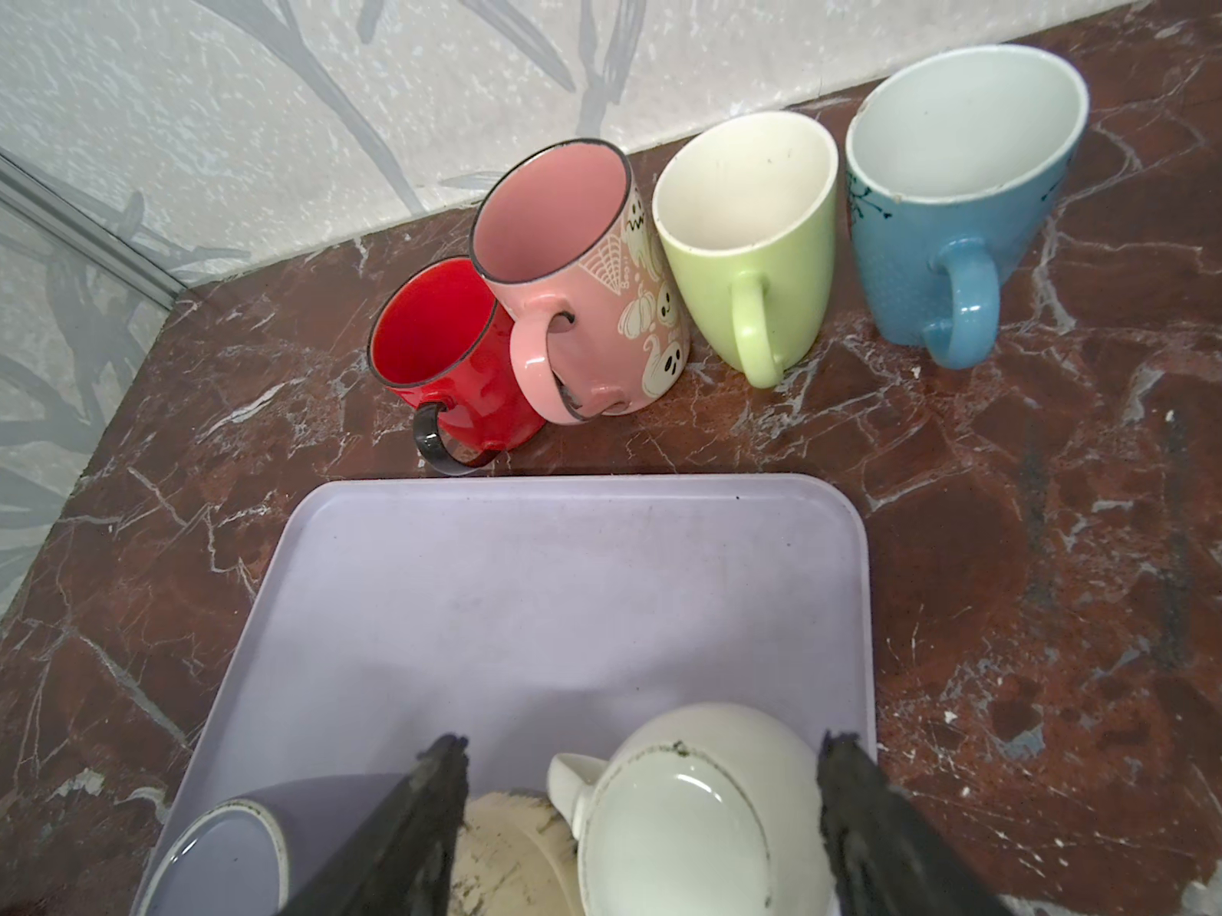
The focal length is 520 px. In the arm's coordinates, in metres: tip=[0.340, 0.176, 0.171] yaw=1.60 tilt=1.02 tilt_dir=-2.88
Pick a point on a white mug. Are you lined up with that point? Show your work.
White mug: at (693, 816)
Spot straight below the gripper: (701, 763)
Offset right in the picture ≈ -0.002 m
Offset up in the picture ≈ -0.011 m
Picture right, in the arm's axes = (cos(yaw), sin(yaw)) = (cos(1.60), sin(1.60)) = (-0.029, 1.000)
Picture up, in the arm's axes = (-sin(yaw), cos(yaw)) = (-1.000, -0.029)
Move = offset right * picture right + offset up * picture up = -0.002 * (-0.029, 1.000) + (-0.011) * (-1.000, -0.029) = (0.011, -0.002) m
Target = tip + move = (0.340, 0.176) + (0.011, -0.002) = (0.351, 0.174) m
Length of the move = sqrt(0.011^2 + (-0.002)^2) = 0.011 m
Lined up (within 0.02 m)? 0.011 < 0.02, so yes
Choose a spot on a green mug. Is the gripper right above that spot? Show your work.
Green mug: at (744, 189)
Spot straight below the gripper: (701, 763)
Offset right in the picture ≈ 0.034 m
Offset up in the picture ≈ 0.241 m
Picture right, in the arm's axes = (cos(yaw), sin(yaw)) = (cos(1.60), sin(1.60)) = (-0.029, 1.000)
Picture up, in the arm's axes = (-sin(yaw), cos(yaw)) = (-1.000, -0.029)
Move = offset right * picture right + offset up * picture up = 0.034 * (-0.029, 1.000) + 0.241 * (-1.000, -0.029) = (-0.242, 0.027) m
Target = tip + move = (0.340, 0.176) + (-0.242, 0.027) = (0.098, 0.203) m
Length of the move = sqrt((-0.242)^2 + 0.027^2) = 0.244 m
Lined up (within 0.02 m)? 0.244 >= 0.02, so no
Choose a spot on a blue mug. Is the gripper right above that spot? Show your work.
Blue mug: at (964, 136)
Spot straight below the gripper: (701, 763)
Offset right in the picture ≈ 0.129 m
Offset up in the picture ≈ 0.224 m
Picture right, in the arm's axes = (cos(yaw), sin(yaw)) = (cos(1.60), sin(1.60)) = (-0.029, 1.000)
Picture up, in the arm's axes = (-sin(yaw), cos(yaw)) = (-1.000, -0.029)
Move = offset right * picture right + offset up * picture up = 0.129 * (-0.029, 1.000) + 0.224 * (-1.000, -0.029) = (-0.228, 0.123) m
Target = tip + move = (0.340, 0.176) + (-0.228, 0.123) = (0.112, 0.299) m
Length of the move = sqrt((-0.228)^2 + 0.123^2) = 0.259 m
Lined up (within 0.02 m)? 0.259 >= 0.02, so no
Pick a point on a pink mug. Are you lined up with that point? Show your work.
Pink mug: at (611, 276)
Spot straight below the gripper: (701, 763)
Offset right in the picture ≈ -0.029 m
Offset up in the picture ≈ 0.183 m
Picture right, in the arm's axes = (cos(yaw), sin(yaw)) = (cos(1.60), sin(1.60)) = (-0.029, 1.000)
Picture up, in the arm's axes = (-sin(yaw), cos(yaw)) = (-1.000, -0.029)
Move = offset right * picture right + offset up * picture up = -0.029 * (-0.029, 1.000) + 0.183 * (-1.000, -0.029) = (-0.182, -0.034) m
Target = tip + move = (0.340, 0.176) + (-0.182, -0.034) = (0.158, 0.142) m
Length of the move = sqrt((-0.182)^2 + (-0.034)^2) = 0.185 m
Lined up (within 0.02 m)? 0.185 >= 0.02, so no
